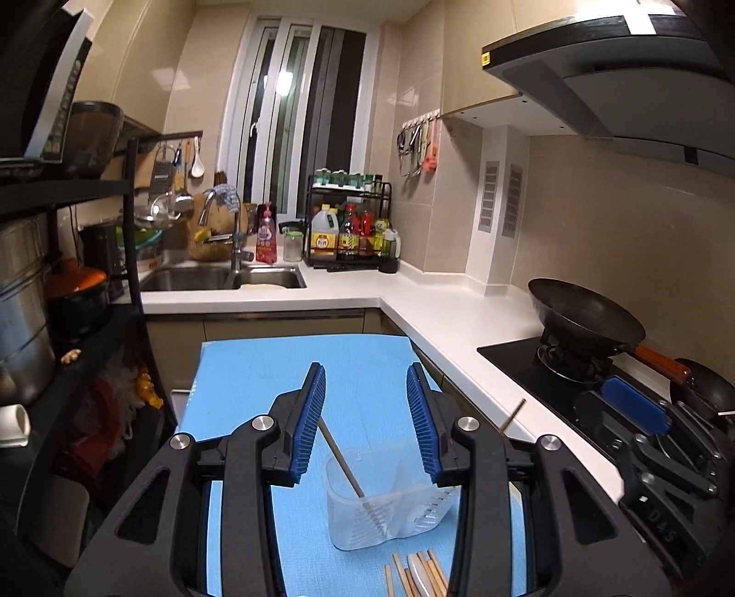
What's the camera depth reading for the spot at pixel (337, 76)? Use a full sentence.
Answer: The spot at pixel (337, 76) sits 1.183m from the camera.
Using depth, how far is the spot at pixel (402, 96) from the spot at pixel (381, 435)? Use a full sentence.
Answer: From the spot at pixel (402, 96) to the spot at pixel (381, 435) it is 1.487m.
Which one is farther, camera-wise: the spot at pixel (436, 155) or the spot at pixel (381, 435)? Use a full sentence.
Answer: Of the spot at pixel (436, 155) and the spot at pixel (381, 435), the one with the larger depth is the spot at pixel (436, 155).
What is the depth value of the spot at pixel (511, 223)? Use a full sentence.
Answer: The camera is separated from the spot at pixel (511, 223) by 1.009m.
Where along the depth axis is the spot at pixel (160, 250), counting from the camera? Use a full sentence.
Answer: Relative to the camera, the spot at pixel (160, 250) sits at a depth of 1.054m.
